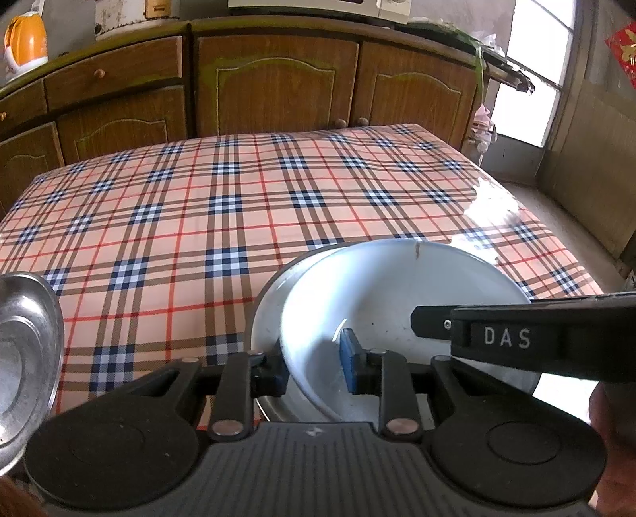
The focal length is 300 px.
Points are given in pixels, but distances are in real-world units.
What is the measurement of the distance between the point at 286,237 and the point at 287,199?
0.07 m

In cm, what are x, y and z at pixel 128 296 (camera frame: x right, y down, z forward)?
(-16.3, 2.1, 22.0)

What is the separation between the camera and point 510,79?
61.8 centimetres

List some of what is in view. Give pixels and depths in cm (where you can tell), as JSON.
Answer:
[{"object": "white bowl", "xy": [382, 294], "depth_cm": 17.5}, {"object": "wider metal dish", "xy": [264, 318]}, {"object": "plaid cloth", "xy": [199, 223], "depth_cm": 29.6}]

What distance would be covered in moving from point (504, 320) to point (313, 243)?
22.2 cm

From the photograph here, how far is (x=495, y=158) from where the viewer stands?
1.59m

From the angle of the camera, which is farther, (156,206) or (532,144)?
(532,144)

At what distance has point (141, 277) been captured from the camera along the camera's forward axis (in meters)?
0.24

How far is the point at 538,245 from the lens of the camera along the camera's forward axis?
1.087 feet

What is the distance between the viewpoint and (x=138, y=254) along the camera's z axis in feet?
0.84

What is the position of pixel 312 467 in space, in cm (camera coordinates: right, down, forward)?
(-0.1, 3.6, 4.7)

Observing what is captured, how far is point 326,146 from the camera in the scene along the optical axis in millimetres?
462

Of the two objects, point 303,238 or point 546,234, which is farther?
point 546,234

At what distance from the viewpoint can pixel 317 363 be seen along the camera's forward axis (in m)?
0.14

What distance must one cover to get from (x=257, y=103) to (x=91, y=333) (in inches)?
22.78

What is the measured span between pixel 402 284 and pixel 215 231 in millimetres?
199

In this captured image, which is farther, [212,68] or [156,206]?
[212,68]

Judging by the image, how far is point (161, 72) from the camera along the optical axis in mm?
459
